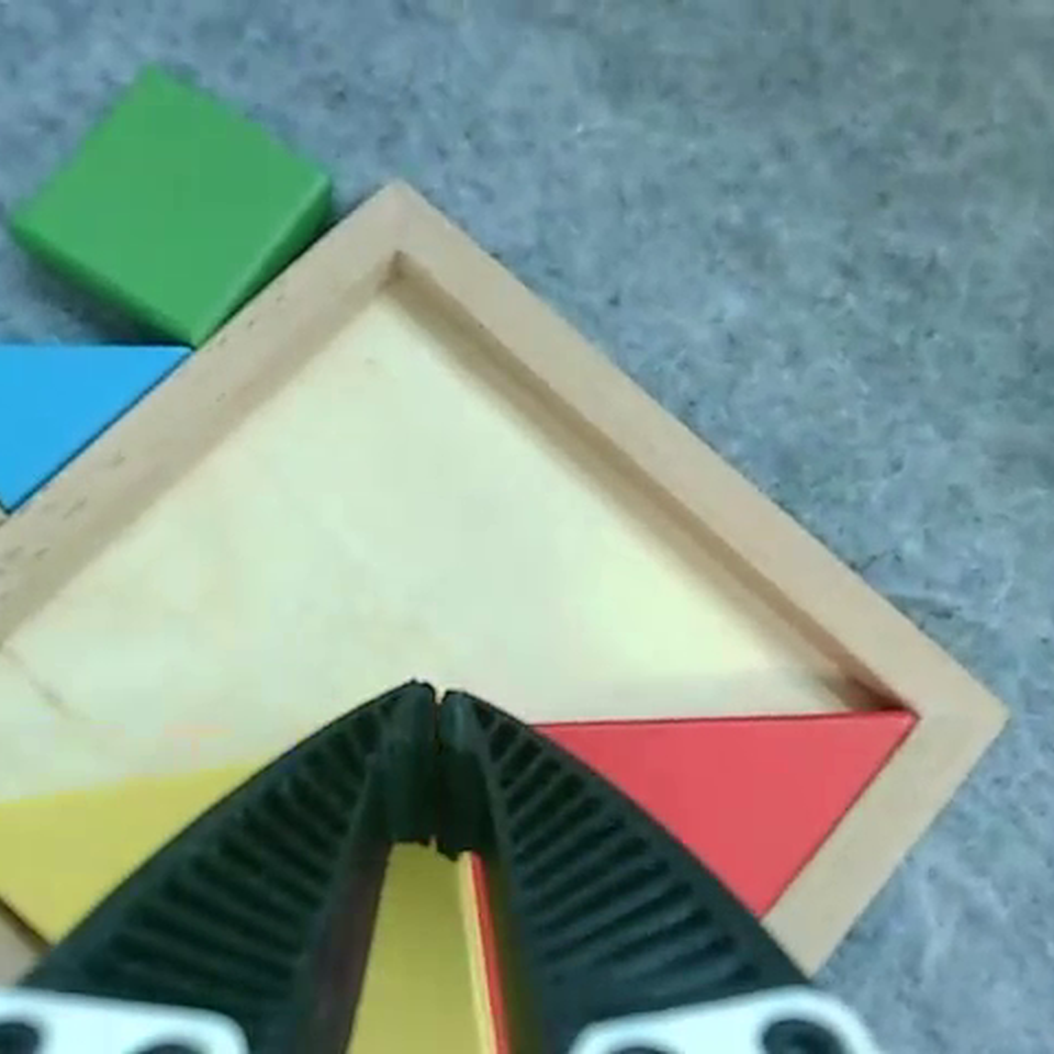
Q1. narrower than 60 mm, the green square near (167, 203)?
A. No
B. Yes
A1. B.

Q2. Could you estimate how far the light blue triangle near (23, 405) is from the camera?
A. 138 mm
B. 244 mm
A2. A.

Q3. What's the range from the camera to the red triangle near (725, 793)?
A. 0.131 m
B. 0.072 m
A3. A.

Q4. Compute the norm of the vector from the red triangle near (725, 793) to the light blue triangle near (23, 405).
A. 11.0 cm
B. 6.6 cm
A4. A.

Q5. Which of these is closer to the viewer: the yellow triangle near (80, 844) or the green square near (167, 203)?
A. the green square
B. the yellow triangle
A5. B.

